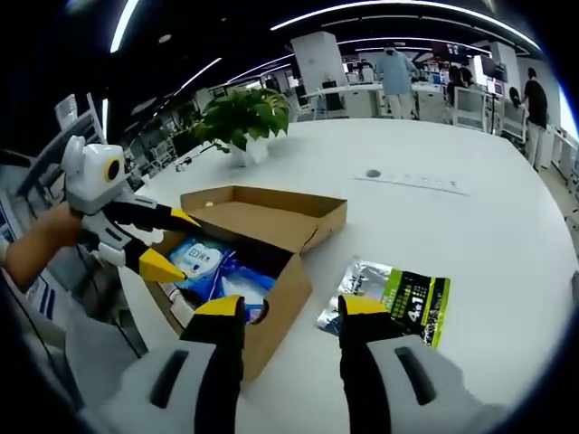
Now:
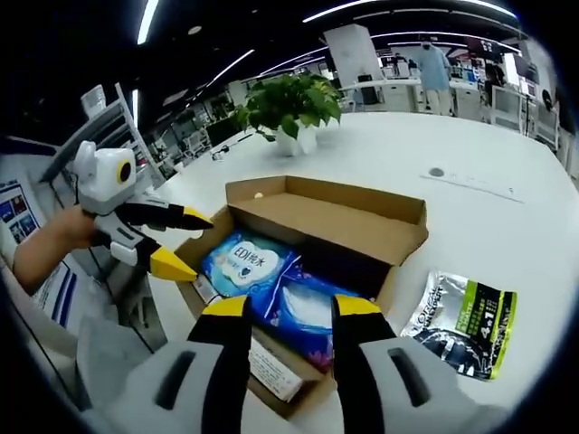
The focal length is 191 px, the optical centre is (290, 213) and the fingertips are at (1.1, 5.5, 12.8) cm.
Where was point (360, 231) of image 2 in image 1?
[281, 229]
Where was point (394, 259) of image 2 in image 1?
[297, 248]
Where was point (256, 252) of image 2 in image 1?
[205, 252]
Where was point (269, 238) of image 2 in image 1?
[215, 239]
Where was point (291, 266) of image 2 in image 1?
[227, 260]
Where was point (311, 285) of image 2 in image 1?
[242, 273]
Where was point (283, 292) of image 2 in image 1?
[222, 280]
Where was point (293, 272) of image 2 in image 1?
[229, 264]
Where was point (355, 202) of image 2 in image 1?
[288, 205]
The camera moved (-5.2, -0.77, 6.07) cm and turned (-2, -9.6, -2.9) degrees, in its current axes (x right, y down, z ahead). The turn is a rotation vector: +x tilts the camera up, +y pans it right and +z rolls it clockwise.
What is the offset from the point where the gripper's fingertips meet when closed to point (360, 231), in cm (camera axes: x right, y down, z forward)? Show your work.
Same point in image 1: (281, 229)
Lens distortion: too large to triangulate
Depth by eye ≈ 22.0 cm
Right of the camera ≈ 8.5 cm
Down from the camera ≈ 2.1 cm
From the fingertips = (right, down, depth) − fingertips = (8.5, 2.1, 22.0) − (1.1, 5.5, 12.8) = (7.4, -3.4, 9.2) cm
Would closing now pinch that exact spot? no
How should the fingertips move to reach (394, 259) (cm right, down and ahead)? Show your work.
Same point in image 1: (297, 248)
Lens distortion: too large to triangulate
Depth by eye ≈ 14.8 cm
Right of the camera ≈ 9.3 cm
Down from the camera ≈ 4.1 cm
From the fingertips = (right, down, depth) − fingertips = (9.3, 4.1, 14.8) − (1.1, 5.5, 12.8) = (8.2, -1.4, 2.0) cm
Would closing now pinch that exact spot? no
